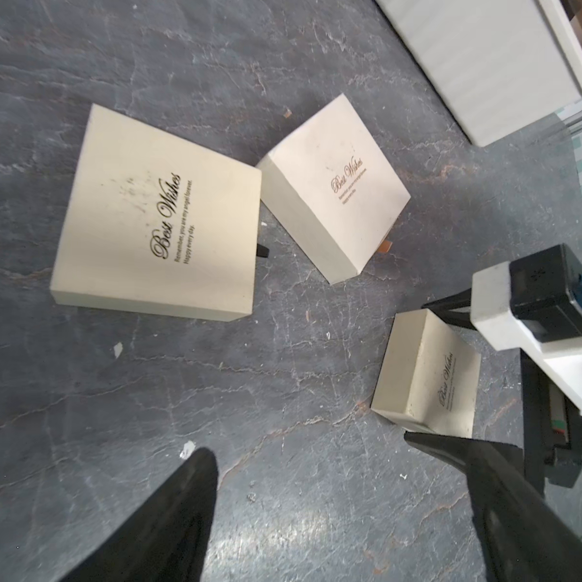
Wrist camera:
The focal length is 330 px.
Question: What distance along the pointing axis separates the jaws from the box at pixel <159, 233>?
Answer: About 77 millimeters along the axis.

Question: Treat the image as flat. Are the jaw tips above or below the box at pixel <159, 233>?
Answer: In the image, the jaw tips are below the box at pixel <159, 233>.

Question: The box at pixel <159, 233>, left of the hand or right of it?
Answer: Left, as far as I can tell.

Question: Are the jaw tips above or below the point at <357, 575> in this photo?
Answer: In the photo, the jaw tips are above the point at <357, 575>.

